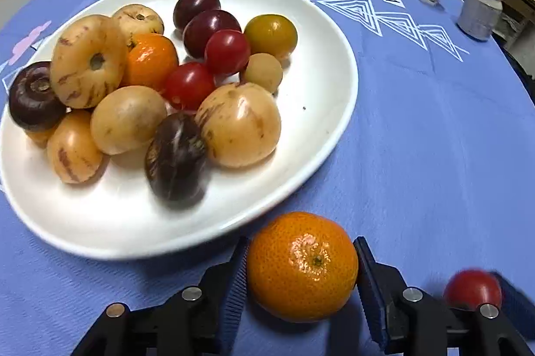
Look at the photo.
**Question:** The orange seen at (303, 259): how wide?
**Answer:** 4.3 cm

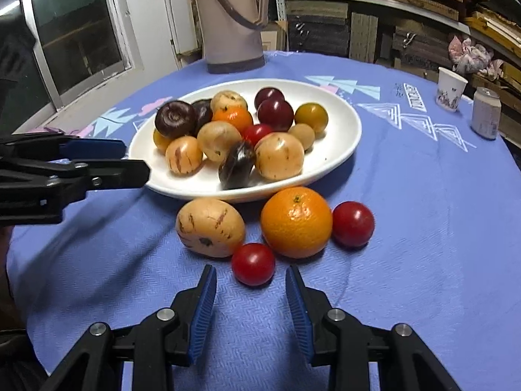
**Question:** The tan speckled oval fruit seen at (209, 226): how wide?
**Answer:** 4.5 cm

